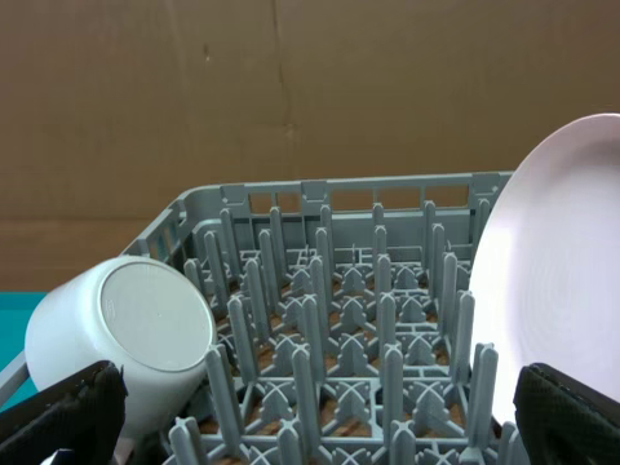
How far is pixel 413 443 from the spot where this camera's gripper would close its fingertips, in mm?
198

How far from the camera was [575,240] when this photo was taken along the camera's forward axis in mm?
258

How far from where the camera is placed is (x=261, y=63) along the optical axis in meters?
0.566

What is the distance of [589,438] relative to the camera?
69 millimetres

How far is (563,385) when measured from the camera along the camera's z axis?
0.256 feet

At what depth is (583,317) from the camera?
0.236 meters

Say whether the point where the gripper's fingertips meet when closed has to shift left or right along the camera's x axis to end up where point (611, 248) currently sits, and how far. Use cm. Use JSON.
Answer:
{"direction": "right", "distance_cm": 16.5}

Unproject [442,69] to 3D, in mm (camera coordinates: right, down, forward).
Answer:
(170, -210, 531)

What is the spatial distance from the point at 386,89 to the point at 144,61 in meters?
0.343

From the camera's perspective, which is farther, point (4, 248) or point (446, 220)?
point (4, 248)

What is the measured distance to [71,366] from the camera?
230mm

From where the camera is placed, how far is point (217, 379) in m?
0.256

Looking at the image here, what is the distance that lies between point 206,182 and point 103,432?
0.594 m

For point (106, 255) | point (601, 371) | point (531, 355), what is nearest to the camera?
point (601, 371)

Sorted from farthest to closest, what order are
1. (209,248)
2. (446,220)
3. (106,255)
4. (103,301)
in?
1. (106,255)
2. (446,220)
3. (209,248)
4. (103,301)

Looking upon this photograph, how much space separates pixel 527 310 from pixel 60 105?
0.689 metres

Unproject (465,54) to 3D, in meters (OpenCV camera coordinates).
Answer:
(0.196, -0.224, 0.520)

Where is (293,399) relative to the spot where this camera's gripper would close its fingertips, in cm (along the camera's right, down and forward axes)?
(-1.4, 9.0, 21.7)

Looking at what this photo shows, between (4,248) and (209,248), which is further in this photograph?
(4,248)

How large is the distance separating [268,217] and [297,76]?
0.208 meters

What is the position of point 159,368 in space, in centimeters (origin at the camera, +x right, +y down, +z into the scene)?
(-8.8, 8.0, 24.8)

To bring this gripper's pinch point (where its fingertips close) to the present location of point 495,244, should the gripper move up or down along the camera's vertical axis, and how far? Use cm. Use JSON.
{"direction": "up", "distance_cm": 2.5}

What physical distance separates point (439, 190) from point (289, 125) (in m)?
0.237

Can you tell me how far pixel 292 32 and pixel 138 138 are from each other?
28.5cm

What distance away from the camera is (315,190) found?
1.586ft

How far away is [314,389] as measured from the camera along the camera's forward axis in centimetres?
25.8
